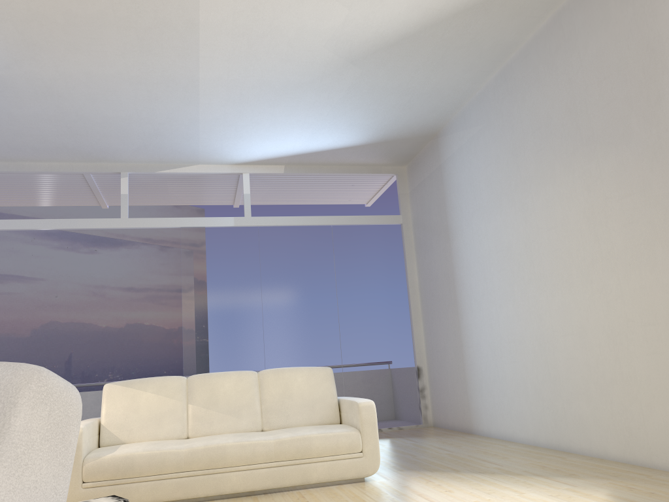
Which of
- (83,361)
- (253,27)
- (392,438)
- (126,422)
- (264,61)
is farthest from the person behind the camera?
(83,361)

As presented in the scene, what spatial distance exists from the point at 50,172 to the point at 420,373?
5370 millimetres

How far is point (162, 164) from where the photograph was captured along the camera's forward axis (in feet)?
24.7

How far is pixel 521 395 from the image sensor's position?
5.46 metres

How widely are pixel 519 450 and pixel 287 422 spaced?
209 cm

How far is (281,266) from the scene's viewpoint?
7.61m

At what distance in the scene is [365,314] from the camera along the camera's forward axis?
7.72m

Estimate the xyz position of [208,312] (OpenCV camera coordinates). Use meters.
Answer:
(-1.59, 0.77, 7.27)

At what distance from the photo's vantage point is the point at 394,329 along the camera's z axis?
7.77 m

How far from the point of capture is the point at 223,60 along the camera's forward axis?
5.18 m

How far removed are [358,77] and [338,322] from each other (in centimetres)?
329

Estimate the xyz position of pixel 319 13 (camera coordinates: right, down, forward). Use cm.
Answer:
(-12, -189, 461)

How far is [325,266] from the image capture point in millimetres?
7742

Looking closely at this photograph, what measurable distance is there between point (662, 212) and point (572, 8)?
1.88 meters

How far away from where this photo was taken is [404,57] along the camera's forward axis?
5.36 meters

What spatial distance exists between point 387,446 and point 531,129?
3.44 m

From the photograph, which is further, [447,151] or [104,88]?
[447,151]

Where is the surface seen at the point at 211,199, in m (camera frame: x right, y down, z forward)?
(-1.88, -0.79, 8.83)

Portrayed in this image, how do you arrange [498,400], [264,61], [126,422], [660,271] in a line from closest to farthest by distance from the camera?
[660,271]
[126,422]
[264,61]
[498,400]

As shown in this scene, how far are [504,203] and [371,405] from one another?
2.54 meters

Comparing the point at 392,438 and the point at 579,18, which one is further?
the point at 392,438

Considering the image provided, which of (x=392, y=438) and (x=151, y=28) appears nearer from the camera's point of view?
(x=151, y=28)

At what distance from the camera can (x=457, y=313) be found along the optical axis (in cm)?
676
